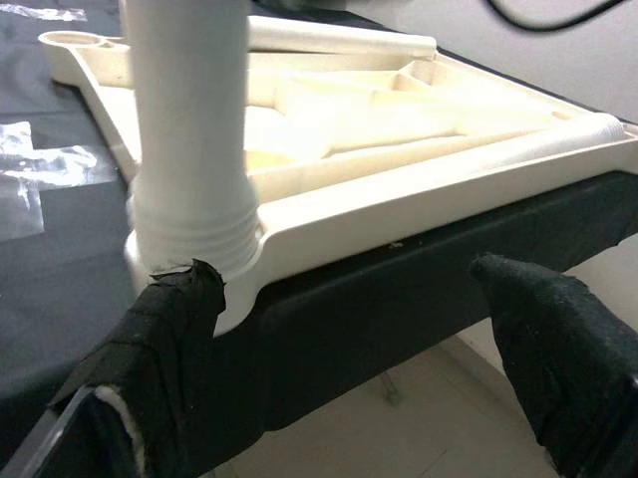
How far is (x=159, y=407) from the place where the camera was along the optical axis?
0.068 metres

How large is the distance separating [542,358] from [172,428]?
6.9cm

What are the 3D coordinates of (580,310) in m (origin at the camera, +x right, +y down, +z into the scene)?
(0.046, 0.013, 0.071)

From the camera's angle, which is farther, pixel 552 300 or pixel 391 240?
pixel 391 240

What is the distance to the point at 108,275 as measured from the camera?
0.205 meters

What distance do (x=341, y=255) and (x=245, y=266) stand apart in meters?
0.083

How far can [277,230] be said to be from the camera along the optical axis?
0.162 meters

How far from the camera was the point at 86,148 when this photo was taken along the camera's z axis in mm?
304

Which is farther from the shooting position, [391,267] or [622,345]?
[391,267]

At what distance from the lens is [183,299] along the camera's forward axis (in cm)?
8.1

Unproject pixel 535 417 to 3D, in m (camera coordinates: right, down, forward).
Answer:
(0.041, 0.034, 0.076)

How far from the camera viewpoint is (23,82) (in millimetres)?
389

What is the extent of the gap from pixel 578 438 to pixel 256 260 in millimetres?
115

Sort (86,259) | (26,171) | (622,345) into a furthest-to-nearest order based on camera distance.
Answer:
(26,171) > (86,259) > (622,345)

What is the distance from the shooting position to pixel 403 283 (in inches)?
9.73

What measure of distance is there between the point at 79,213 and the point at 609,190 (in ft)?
1.438

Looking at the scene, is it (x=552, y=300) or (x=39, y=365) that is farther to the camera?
(x=39, y=365)

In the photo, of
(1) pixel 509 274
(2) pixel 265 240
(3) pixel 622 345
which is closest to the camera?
(3) pixel 622 345

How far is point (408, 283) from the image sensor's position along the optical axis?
0.250 m

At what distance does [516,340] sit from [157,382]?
7.0 cm

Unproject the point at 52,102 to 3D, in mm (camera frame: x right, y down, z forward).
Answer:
(-242, -123, 363)

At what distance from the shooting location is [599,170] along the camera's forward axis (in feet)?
1.208

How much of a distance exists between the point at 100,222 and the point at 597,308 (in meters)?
0.246
